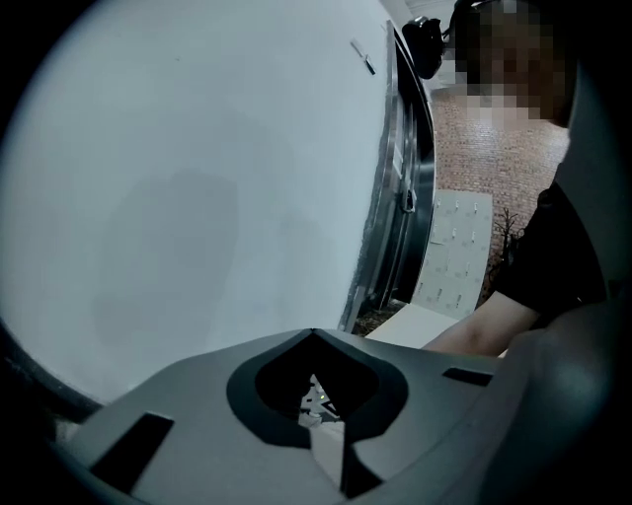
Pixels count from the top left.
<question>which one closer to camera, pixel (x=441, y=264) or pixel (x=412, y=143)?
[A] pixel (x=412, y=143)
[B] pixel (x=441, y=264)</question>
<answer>A</answer>
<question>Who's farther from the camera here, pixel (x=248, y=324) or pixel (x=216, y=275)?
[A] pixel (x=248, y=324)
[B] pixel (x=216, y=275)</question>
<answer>A</answer>
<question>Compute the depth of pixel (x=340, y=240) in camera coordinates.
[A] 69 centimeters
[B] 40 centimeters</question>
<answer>B</answer>
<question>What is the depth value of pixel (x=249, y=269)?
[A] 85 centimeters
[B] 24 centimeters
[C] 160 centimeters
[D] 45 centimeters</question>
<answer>B</answer>
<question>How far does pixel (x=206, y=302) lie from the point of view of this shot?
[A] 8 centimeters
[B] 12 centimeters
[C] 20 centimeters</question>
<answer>C</answer>
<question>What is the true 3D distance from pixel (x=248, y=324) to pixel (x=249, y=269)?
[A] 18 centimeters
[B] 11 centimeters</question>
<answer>B</answer>
